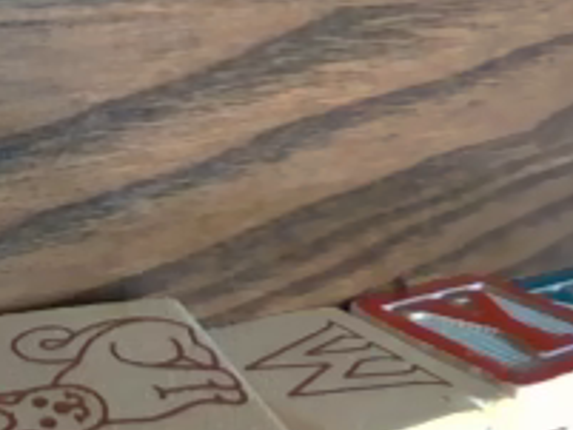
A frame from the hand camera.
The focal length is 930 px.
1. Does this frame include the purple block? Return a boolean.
false
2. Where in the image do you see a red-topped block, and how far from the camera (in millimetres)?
454,326, 134 millimetres
